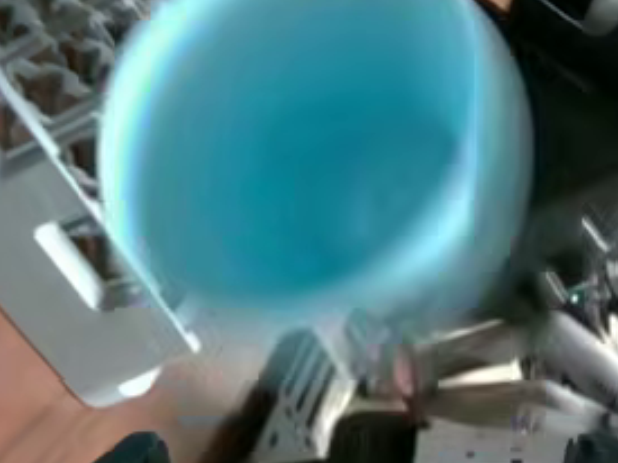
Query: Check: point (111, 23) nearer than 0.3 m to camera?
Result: No.
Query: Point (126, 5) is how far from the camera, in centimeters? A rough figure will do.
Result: The camera is 60 cm from point (126, 5).
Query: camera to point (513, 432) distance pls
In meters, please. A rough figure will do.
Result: The depth is 0.47 m.
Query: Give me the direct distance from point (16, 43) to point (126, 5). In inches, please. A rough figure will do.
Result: Around 5 in.
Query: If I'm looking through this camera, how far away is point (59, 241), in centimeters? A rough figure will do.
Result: Roughly 43 cm from the viewpoint.
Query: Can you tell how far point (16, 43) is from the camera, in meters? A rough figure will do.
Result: Depth: 0.50 m.
